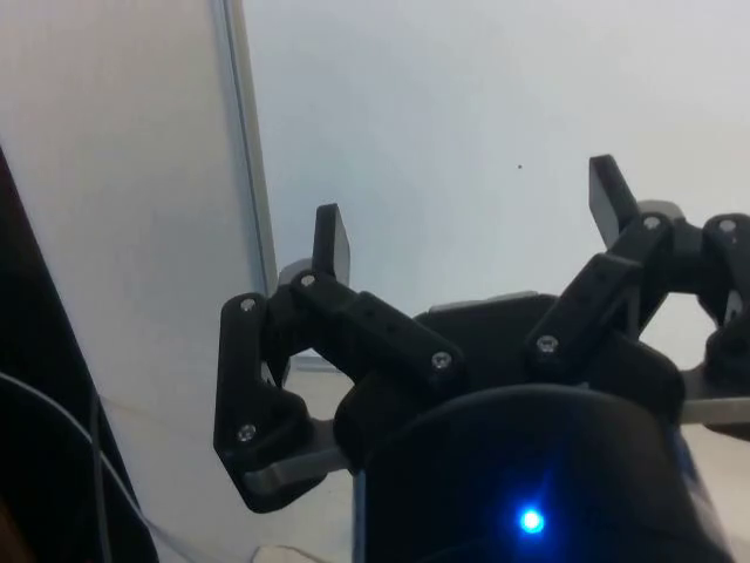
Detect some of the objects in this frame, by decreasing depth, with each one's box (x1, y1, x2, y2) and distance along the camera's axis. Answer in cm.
1. white cable: [0, 372, 220, 563]; 82.1 cm
2. whiteboard: [244, 0, 750, 540]; 45.1 cm

